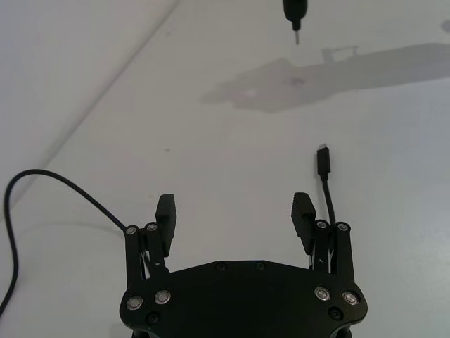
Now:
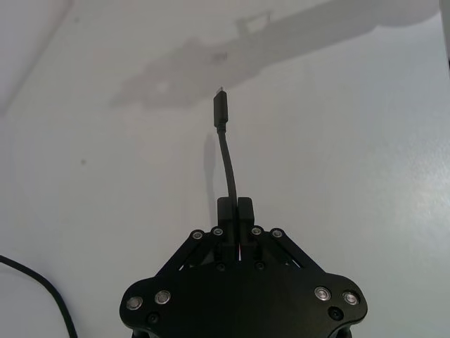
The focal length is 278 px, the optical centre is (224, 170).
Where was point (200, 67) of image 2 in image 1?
[279, 86]
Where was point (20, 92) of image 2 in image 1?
[119, 84]
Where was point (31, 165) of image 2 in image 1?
[126, 145]
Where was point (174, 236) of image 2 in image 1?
[248, 220]
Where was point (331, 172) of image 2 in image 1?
[392, 190]
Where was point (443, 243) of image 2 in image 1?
out of view
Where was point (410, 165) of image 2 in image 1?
out of view
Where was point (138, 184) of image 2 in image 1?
[219, 173]
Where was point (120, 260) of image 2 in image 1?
[201, 232]
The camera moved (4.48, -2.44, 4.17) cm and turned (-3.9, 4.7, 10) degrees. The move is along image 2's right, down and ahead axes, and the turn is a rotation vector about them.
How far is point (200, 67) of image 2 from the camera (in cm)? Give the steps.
Same point in image 1: (279, 86)
Lens distortion: small
Corrected for the turn = (279, 86) rotated by (3.9, -4.7, -10) degrees = (240, 60)
Disparity in x = 240 - 200 = 40 px
Pixels from centre = 240 - 224 = 16 px
Depth = (focal length · move right - pixels from centre · move ahead) / disparity = (278 · 4.48 - 16 · 4.17) / 40 = (1245.44 - 66.72) / 40 = 1178.72 / 40 = 29.5 cm
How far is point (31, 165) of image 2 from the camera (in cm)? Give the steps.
Same point in image 1: (126, 145)
Lens distortion: small
Corrected for the turn = (126, 145) rotated by (3.9, -4.7, -10) degrees = (94, 145)
Disparity in x = 94 - 31 = 63 px
Pixels from centre = 94 - 224 = -130 px
Depth = (focal length · move right - pixels from centre · move ahead) / disparity = (278 · 4.48 - (-130) · 4.17) / 63 = (1245.44 - (-542.1)) / 63 = 1787.54 / 63 = 28.4 cm
